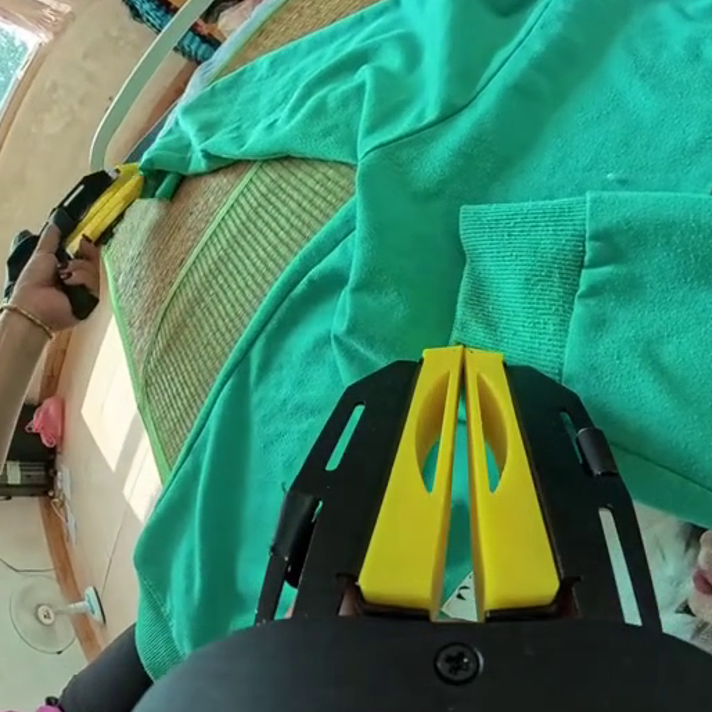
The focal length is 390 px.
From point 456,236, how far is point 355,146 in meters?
0.105

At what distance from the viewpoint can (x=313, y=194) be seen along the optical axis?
245mm

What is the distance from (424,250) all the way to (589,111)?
4.17 inches

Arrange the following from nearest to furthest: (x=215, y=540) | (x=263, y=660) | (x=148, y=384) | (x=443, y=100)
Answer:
1. (x=263, y=660)
2. (x=443, y=100)
3. (x=215, y=540)
4. (x=148, y=384)

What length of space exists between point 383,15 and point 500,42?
0.436 ft

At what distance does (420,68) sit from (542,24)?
0.080m

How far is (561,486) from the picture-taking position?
0.068 m

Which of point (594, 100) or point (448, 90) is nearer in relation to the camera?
point (594, 100)

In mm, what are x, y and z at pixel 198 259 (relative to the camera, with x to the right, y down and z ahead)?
(-137, -81, 323)

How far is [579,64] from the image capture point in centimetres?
14.4

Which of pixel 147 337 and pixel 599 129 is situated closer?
pixel 599 129

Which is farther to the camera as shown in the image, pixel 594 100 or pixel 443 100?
pixel 443 100

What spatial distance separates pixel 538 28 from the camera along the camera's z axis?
0.159 m

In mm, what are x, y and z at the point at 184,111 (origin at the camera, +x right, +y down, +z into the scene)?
(-205, -265, 375)

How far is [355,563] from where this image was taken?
0.210 ft

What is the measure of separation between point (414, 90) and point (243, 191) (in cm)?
16.3

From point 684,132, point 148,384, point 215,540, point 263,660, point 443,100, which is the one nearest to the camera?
point 263,660

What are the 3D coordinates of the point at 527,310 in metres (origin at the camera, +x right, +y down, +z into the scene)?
(0.065, -0.018, 0.138)

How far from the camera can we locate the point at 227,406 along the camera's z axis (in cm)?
23.9

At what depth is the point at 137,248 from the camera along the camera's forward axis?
424 mm

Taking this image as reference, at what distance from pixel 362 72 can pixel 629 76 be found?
17.3 cm

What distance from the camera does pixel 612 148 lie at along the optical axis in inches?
5.14

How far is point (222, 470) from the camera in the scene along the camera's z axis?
231 mm
